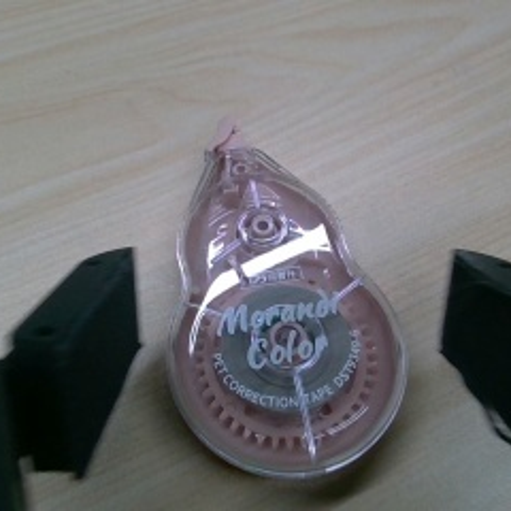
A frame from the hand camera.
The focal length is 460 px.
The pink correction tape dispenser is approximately 1.6 inches in width.
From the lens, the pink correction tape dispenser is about 3.1 inches away.
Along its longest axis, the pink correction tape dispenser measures 2.5 inches.
